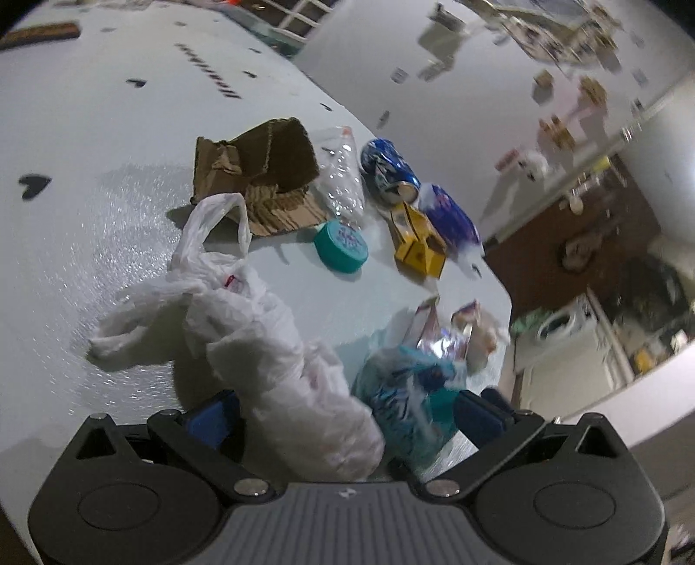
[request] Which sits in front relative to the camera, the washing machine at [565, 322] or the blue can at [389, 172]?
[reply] the blue can
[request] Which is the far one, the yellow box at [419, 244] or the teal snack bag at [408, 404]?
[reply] the yellow box
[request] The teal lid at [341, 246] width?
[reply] 4.8 cm
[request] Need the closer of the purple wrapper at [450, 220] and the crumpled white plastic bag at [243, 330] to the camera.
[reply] the crumpled white plastic bag
